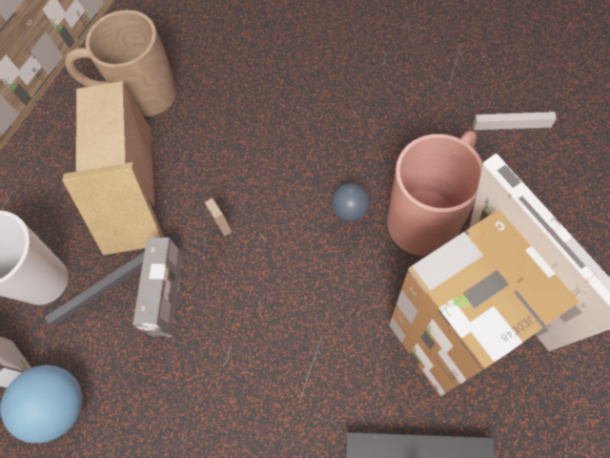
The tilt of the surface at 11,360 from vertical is 0°.
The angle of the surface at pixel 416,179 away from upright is 0°.
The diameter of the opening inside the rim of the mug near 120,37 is 0.066 metres.
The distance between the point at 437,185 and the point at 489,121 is 0.100 metres.
